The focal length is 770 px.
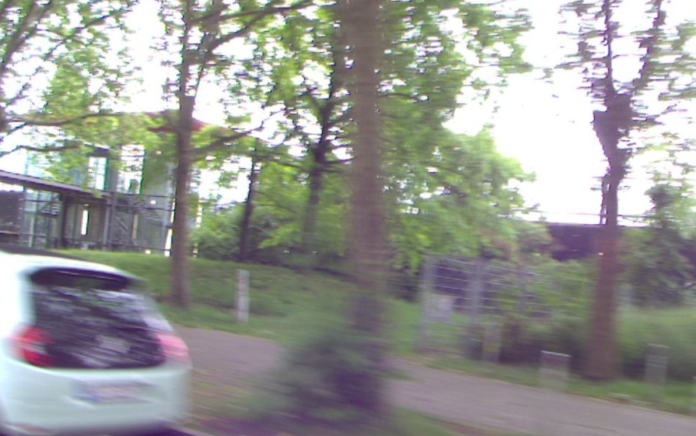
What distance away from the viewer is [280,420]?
24.4 ft

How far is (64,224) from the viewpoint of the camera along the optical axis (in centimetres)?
5224

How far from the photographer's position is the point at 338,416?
274 inches

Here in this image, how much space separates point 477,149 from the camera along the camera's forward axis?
2545cm

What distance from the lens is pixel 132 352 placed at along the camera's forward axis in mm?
5907

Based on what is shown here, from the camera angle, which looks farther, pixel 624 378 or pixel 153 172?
pixel 153 172

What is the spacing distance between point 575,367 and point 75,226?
43.4 meters

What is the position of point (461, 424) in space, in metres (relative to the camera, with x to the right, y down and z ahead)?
(1.28, 2.22, 8.37)

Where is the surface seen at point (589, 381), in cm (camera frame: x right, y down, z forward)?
(423, 273, 1293)

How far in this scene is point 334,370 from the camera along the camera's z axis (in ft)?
23.3

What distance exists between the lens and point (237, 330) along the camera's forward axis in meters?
16.6

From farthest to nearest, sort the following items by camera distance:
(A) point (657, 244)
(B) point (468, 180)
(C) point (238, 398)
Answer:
(A) point (657, 244) → (B) point (468, 180) → (C) point (238, 398)

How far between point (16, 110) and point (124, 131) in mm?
5668

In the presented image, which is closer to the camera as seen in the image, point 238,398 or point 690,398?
point 238,398

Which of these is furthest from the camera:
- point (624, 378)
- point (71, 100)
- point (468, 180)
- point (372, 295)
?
point (71, 100)

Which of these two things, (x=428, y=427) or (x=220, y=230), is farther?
(x=220, y=230)

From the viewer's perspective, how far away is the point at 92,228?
54523 millimetres

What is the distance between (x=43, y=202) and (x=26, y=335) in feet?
170

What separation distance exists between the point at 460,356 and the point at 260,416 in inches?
379

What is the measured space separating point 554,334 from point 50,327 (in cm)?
1124

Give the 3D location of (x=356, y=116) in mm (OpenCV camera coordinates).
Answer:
(96, -927, 7537)

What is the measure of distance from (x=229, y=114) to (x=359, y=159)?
71.4ft

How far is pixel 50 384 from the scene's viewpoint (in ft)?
17.7
